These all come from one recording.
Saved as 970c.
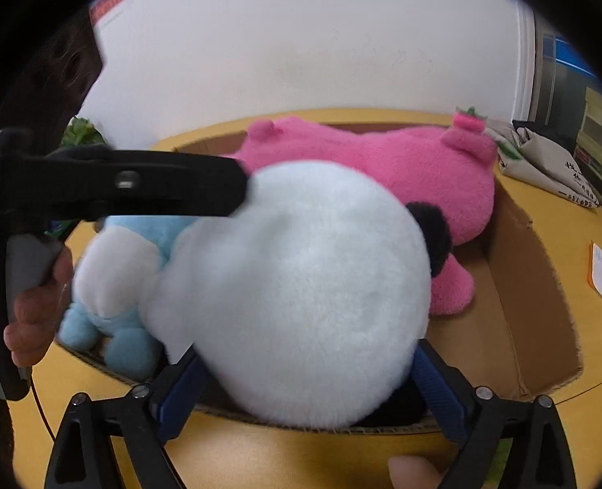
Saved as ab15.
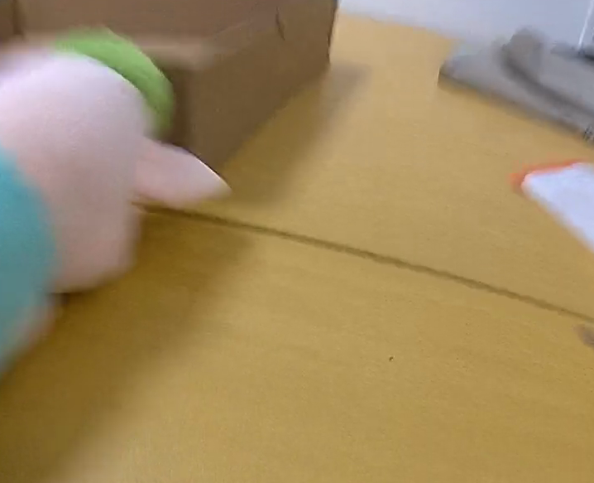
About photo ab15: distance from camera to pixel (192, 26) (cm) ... 55.8
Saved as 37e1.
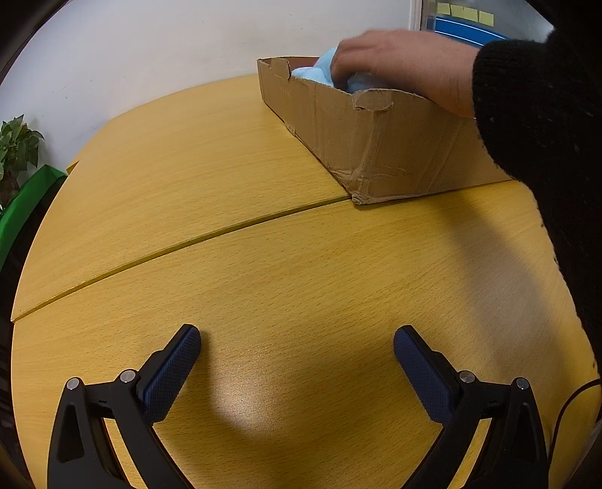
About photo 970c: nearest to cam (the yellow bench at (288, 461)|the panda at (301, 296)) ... panda
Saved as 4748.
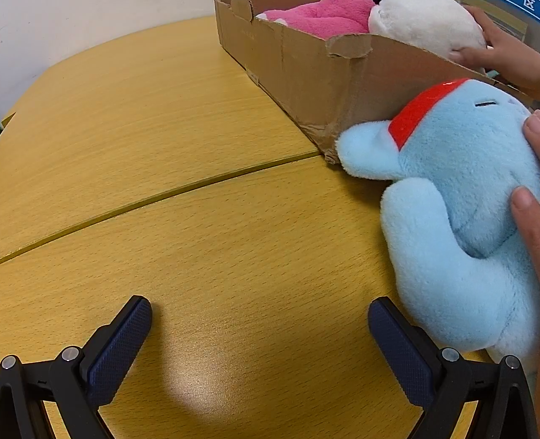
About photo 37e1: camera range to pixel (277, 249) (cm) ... 13.9
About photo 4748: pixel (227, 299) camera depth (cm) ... 11.0
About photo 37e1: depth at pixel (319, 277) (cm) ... 12.8
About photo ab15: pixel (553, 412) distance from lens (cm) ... 19.1
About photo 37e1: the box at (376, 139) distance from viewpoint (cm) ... 12.1
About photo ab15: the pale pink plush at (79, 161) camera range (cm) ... 16.8
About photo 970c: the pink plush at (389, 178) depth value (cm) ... 18.6
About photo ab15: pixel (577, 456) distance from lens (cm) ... 17.3
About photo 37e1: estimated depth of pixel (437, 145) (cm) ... 13.1
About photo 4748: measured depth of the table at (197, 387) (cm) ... 8.5
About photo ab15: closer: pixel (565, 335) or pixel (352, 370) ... pixel (352, 370)
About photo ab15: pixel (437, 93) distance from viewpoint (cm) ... 53.0
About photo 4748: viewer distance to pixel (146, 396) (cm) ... 8.0
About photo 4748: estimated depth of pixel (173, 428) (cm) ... 7.3
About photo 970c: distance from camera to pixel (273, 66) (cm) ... 61.8
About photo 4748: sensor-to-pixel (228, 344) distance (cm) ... 9.7
